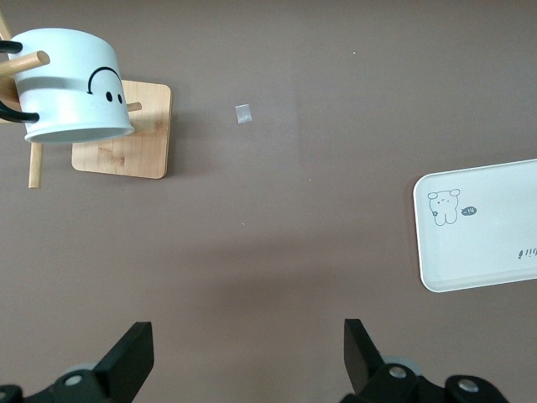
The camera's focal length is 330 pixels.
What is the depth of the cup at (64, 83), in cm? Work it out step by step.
Physical size ≈ 10.2 cm
Edges: (61, 28), (68, 142)
Size in pixels = √((68 − 61)² + (142 − 28)²) = 114 px
Distance = focal length × physical size ÷ size in pixels = 330 × 10.2 ÷ 114 = 29.5 cm
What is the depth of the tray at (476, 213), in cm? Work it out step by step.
Physical size ≈ 21.6 cm
Edges: (471, 169), (487, 284)
Size in pixels = √((487 − 471)² + (284 − 169)²) = 116 px
Distance = focal length × physical size ÷ size in pixels = 330 × 21.6 ÷ 116 = 61.4 cm
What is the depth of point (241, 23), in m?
0.55
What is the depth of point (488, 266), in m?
0.59
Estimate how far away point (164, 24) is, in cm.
54.4
